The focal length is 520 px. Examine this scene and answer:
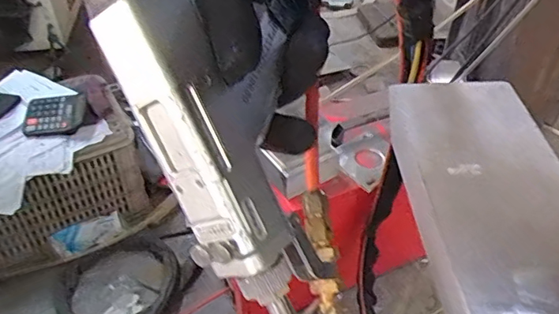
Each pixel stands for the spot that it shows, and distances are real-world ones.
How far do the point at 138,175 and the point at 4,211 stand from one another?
0.327 meters

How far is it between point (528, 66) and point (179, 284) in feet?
3.274

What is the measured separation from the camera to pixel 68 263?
50.86 inches

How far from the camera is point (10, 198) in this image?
3.975 feet

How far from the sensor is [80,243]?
4.339ft

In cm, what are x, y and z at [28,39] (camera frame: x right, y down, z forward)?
(-107.3, -50.4, 223.6)

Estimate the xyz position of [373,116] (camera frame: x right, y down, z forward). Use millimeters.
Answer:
(194, -84, 1086)

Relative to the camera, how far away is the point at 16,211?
1.227 metres

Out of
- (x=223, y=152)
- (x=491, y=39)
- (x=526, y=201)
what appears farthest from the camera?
(x=491, y=39)

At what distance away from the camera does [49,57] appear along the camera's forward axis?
2.155m

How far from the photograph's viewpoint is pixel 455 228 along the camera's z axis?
1.556 ft

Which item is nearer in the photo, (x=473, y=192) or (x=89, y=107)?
(x=473, y=192)

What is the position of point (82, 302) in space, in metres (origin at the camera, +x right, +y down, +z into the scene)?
(-0.460, 0.340, 1.223)

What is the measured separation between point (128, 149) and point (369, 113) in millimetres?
623

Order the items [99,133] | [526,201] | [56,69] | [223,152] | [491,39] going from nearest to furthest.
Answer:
[223,152] → [526,201] → [491,39] → [99,133] → [56,69]

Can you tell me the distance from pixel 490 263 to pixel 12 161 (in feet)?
3.768

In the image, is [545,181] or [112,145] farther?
[112,145]

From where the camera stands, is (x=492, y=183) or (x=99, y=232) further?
(x=99, y=232)

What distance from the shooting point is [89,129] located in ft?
4.310

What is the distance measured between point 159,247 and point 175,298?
0.554 feet

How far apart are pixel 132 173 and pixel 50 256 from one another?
284 millimetres

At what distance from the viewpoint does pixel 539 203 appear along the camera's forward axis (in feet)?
1.648

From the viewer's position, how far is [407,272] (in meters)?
1.246
